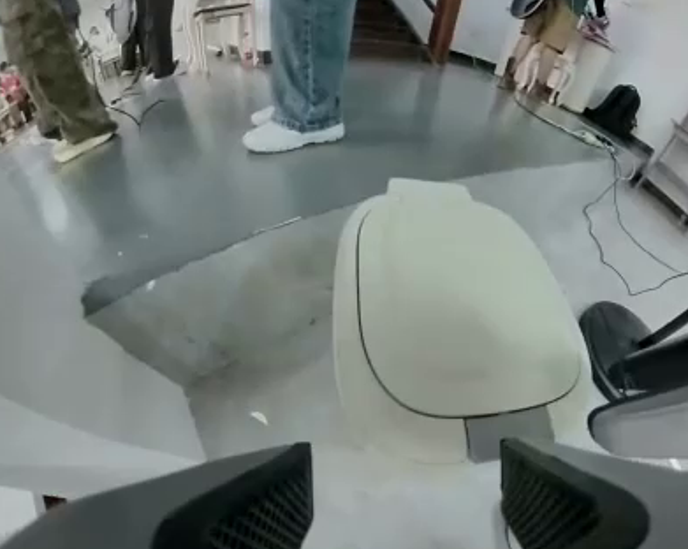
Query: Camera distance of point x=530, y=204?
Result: 78.8 centimetres
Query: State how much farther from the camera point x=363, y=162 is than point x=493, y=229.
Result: 31.2 centimetres
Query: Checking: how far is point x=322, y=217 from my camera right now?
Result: 44.1 centimetres
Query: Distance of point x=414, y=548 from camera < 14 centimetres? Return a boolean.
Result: false
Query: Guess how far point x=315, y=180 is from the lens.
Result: 51.0 centimetres
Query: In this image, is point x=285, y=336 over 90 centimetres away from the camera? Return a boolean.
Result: false
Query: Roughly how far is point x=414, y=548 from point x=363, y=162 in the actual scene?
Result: 77.5 centimetres
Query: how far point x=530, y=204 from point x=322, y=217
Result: 78.4 centimetres
